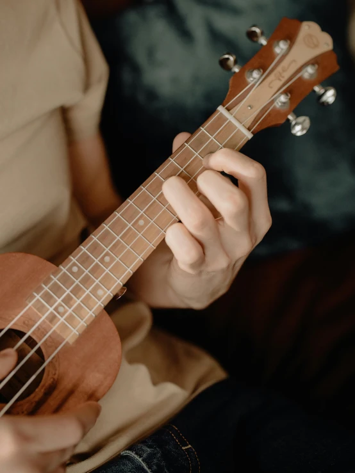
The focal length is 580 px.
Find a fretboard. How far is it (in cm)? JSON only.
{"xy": [125, 236], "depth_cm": 45.1}
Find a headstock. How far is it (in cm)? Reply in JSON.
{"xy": [280, 75], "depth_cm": 46.7}
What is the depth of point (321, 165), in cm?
60.2
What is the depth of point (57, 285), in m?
0.44
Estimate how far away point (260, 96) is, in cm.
46.5
